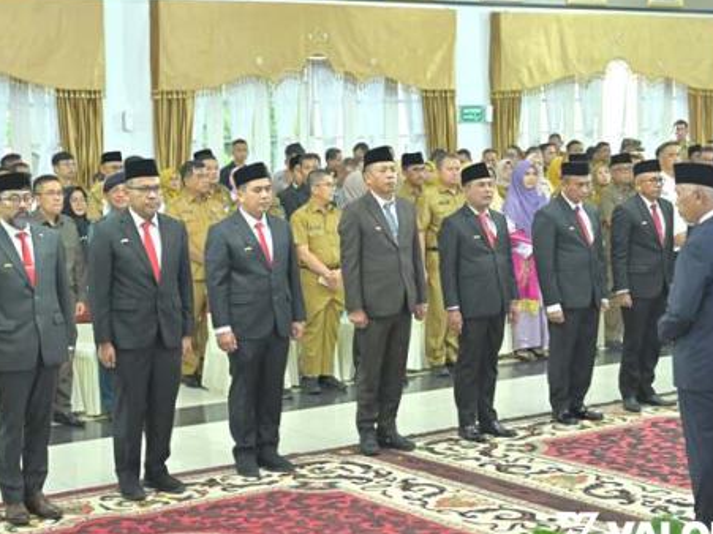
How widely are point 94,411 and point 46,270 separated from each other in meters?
2.71

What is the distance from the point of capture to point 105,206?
1160 cm

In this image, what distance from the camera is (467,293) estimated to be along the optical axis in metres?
8.81

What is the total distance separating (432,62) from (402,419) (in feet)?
26.6

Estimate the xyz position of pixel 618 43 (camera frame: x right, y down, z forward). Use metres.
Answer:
(3.42, -2.91, 18.76)

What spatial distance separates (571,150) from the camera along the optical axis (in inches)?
635

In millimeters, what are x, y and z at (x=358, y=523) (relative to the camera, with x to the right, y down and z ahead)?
(8, 1232, 6886)

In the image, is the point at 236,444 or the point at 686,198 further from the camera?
the point at 236,444

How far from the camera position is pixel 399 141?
1689 cm

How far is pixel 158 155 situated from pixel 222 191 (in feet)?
11.5

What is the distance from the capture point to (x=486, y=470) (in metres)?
8.00

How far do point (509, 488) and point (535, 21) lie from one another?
11227 millimetres

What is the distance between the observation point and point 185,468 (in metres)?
8.24

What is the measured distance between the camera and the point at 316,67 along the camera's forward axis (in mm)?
16156

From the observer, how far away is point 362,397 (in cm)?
849

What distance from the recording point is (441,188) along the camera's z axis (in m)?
11.4

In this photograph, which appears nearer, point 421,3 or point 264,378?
point 264,378

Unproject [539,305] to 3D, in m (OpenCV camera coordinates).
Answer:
(1.53, 0.32, 12.00)

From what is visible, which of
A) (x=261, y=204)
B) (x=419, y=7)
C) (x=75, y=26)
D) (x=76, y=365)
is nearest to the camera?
(x=261, y=204)

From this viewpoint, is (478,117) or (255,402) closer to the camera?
(255,402)

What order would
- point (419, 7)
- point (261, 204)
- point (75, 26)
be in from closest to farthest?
point (261, 204) → point (75, 26) → point (419, 7)

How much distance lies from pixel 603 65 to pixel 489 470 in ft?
37.7

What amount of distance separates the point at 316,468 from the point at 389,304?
1066 millimetres
